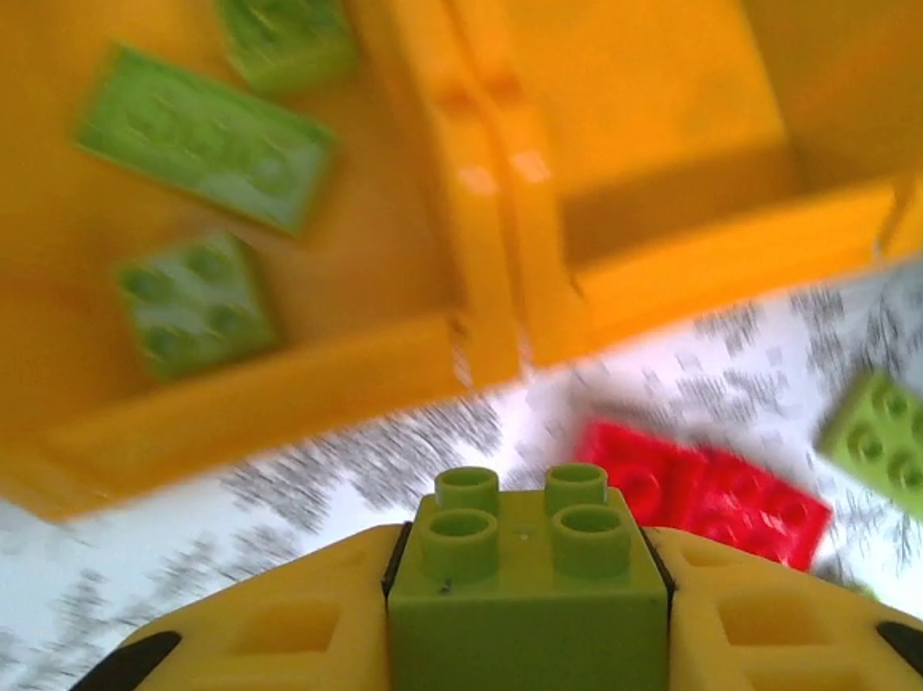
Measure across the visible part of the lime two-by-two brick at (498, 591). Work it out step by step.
Physical span ≈ 3.2 cm
Opposite edges: (390, 591), (669, 591)
Span in the image = 669 - 390 = 279 px
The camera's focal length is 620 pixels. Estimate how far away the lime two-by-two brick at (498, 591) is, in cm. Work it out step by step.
Depth = focal length × physical span / span in the image = 620 × 3.2 / 279 = 7.1 cm
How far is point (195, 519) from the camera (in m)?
0.178
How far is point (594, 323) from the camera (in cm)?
15.6
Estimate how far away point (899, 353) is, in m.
0.206
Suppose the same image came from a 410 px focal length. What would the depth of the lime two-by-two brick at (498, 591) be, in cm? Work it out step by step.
Depth = focal length × physical span / span in the image = 410 × 3.2 / 279 = 4.7 cm
